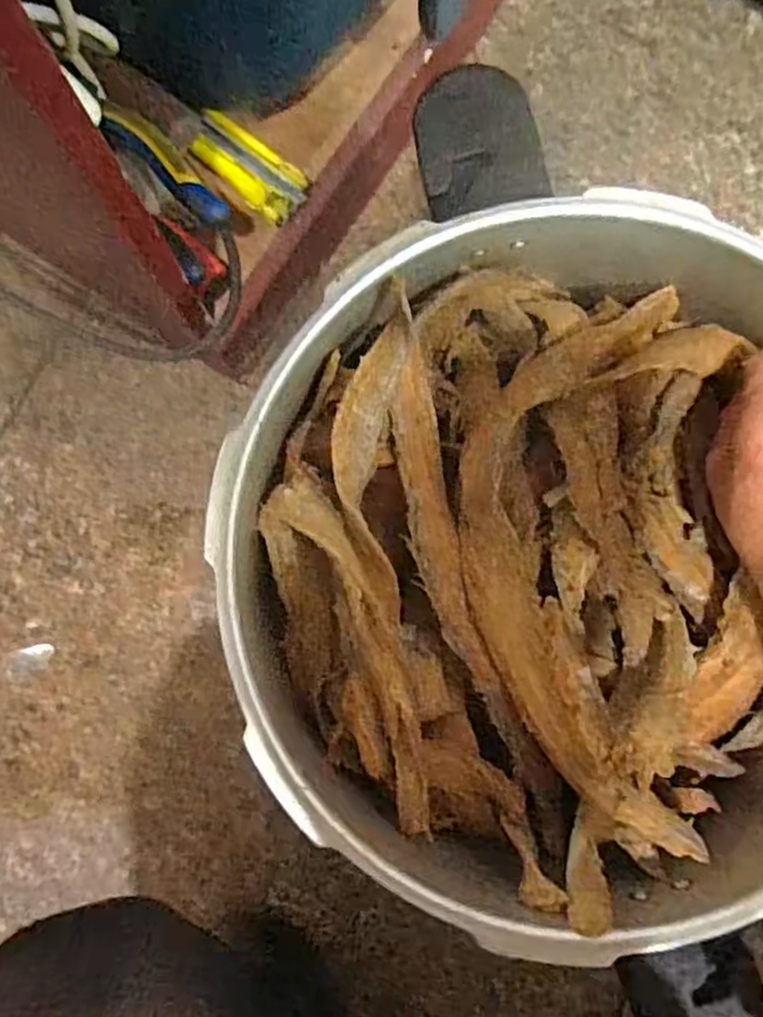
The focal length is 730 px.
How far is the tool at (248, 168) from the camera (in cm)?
46.4
